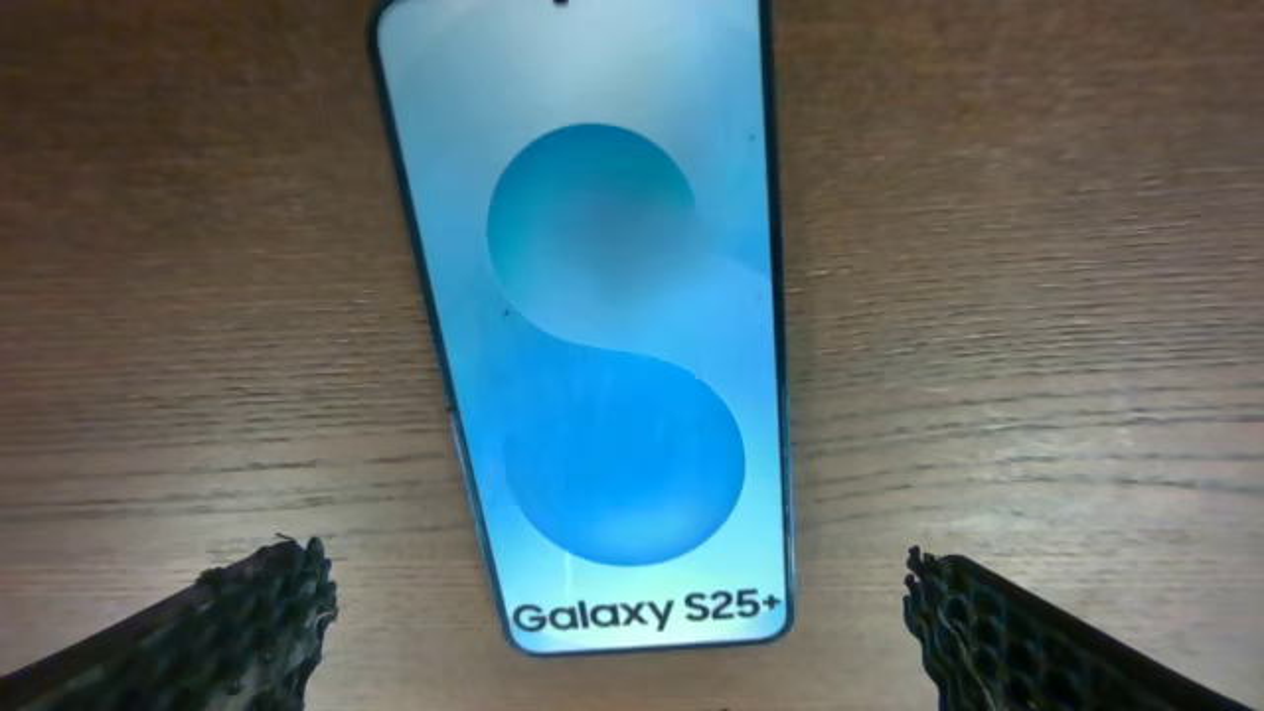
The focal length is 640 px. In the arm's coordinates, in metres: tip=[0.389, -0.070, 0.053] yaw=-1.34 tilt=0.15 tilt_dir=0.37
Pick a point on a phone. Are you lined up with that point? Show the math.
Phone: pixel (581, 111)
Where the gripper would land: (633, 434)
Error right in the picture ≈ -0.011 m
Error up in the picture ≈ 0.068 m
Picture right, in the arm's axes = (cos(yaw), sin(yaw)) = (cos(-1.34), sin(-1.34)) = (0.229, -0.973)
Picture up, in the arm's axes = (-sin(yaw), cos(yaw)) = (0.973, 0.229)
Move = error right · picture right + error up · picture up = -0.011 · (0.229, -0.973) + 0.068 · (0.973, 0.229) = (0.064, 0.026) m
Goal = tip + move = (0.389, -0.070) + (0.064, 0.026) = (0.453, -0.044) m
Distance to move = √(0.064² + 0.026²) = 0.069 m
Lined up (within 0.02 m)? 0.069 ≥ 0.02, so no
